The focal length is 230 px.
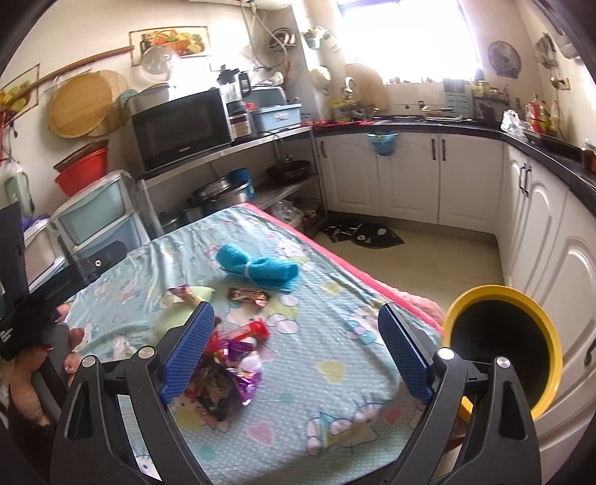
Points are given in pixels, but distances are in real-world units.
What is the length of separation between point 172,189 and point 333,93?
1.535m

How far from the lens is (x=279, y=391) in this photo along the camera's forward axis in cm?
22.8

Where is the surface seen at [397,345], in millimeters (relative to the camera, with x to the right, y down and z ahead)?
(43, 43, 85)

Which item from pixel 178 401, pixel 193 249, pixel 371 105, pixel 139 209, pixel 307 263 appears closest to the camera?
pixel 178 401

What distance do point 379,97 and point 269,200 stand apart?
126.0 cm

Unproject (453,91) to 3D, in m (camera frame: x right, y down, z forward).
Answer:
(1.163, -1.136, 1.097)

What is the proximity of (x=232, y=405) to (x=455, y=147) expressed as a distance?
56.03 inches

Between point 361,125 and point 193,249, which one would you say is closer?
point 193,249

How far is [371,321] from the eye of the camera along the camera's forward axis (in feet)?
0.949

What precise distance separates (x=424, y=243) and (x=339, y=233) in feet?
1.957

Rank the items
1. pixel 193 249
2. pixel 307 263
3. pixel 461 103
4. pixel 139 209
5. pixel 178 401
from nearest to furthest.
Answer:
pixel 178 401 < pixel 307 263 < pixel 193 249 < pixel 139 209 < pixel 461 103

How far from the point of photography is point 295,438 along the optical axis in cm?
17.3

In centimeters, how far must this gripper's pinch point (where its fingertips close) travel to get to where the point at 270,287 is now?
26.9

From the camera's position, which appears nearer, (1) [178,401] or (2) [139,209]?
(1) [178,401]

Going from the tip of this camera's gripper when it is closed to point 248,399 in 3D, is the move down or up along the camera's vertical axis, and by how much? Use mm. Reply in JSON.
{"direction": "down", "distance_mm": 128}

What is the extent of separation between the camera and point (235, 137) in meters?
1.056

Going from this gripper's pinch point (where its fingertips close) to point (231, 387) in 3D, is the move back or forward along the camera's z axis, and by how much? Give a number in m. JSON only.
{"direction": "forward", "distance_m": 0.073}

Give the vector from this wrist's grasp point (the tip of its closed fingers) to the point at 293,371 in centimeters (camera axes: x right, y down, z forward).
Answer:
(-0.4, 11.8, 12.1)

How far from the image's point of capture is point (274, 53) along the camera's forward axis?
1.382 m

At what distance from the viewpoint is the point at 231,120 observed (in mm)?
1019

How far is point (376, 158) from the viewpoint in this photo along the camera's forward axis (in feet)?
4.291

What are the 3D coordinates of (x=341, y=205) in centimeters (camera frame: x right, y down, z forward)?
(33.7, -29.8, 167.6)

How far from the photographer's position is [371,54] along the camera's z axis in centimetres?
134.7

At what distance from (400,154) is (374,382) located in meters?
1.323

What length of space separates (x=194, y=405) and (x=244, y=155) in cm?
156.7

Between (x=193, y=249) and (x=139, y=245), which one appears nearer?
(x=193, y=249)

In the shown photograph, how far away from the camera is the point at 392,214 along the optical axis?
4.786 ft
